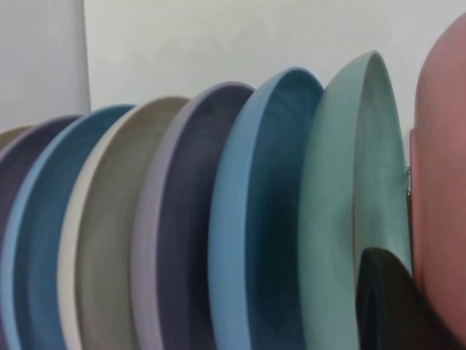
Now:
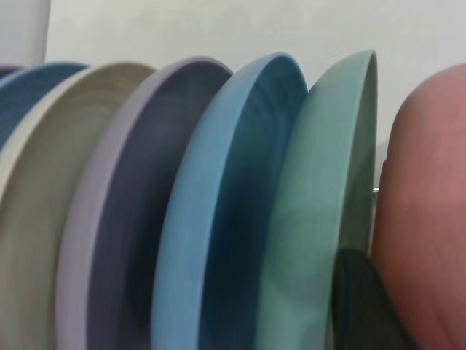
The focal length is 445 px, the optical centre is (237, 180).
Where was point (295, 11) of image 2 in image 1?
[304, 14]
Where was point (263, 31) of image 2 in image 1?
[277, 39]
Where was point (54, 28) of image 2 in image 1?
[92, 71]
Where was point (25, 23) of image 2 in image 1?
[67, 71]
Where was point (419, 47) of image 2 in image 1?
[428, 27]
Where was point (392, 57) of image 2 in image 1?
[403, 41]
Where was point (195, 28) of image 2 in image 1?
[215, 48]
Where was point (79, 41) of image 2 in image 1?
[115, 78]
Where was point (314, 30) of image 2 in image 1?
[325, 29]
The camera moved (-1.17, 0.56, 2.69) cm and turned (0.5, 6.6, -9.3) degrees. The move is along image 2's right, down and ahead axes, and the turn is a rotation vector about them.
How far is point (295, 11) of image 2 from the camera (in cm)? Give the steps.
In image 1: (304, 14)
Lens distortion: small
Corrected for the turn = (304, 14) rotated by (-0.5, -6.6, 9.3) degrees = (277, 29)
Shift in x = 277 - 295 = -18 px
Pixels from centre = 277 - 237 = 40 px
Depth = (focal length × move right - pixels from centre × move ahead) / shift = (445 × (-1.17) - 40 × 2.69) / (-18) = (-520.65 - 107.6) / (-18) = -628.25 / (-18) = 34.9 cm
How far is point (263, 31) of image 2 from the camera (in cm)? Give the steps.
In image 1: (277, 39)
Lens distortion: small
Corrected for the turn = (277, 39) rotated by (-0.5, -6.6, 9.3) degrees = (248, 48)
Shift in y = 48 - 31 = 17 px
Pixels from centre = 48 - 180 = -132 px
Depth = (focal length × move down - pixels from centre × move ahead) / shift = (445 × 0.56 - (-132) × 2.69) / 17 = (249.2 - (-355.08)) / 17 = 604.28 / 17 = 35.5 cm
